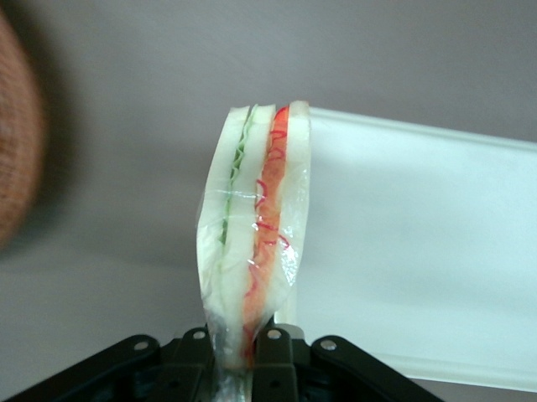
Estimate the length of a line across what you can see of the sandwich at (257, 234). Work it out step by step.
Real span ≈ 4.7 cm
Edge pixels: (197, 227), (303, 240)
Span in pixels = √((303 - 197)² + (240 - 227)²) = 107 px
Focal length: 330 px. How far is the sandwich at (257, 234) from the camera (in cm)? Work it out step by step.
Distance from the camera = focal length · real span / span in pixels = 330 · 4.7 / 107 = 14.5 cm
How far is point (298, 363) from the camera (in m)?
0.108
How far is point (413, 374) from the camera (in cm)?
36.9
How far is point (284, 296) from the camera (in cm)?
13.2
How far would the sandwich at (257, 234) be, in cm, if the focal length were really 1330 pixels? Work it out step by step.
Distance from the camera = focal length · real span / span in pixels = 1330 · 4.7 / 107 = 58.4 cm
